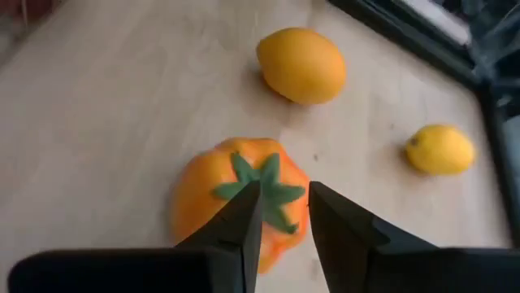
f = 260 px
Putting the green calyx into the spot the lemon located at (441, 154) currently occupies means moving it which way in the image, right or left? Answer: Right
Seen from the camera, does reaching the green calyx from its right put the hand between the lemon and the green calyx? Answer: Yes
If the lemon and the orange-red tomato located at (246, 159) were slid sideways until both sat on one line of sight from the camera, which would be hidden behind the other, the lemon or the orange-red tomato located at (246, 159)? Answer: The lemon
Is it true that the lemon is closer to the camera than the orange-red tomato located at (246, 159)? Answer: No
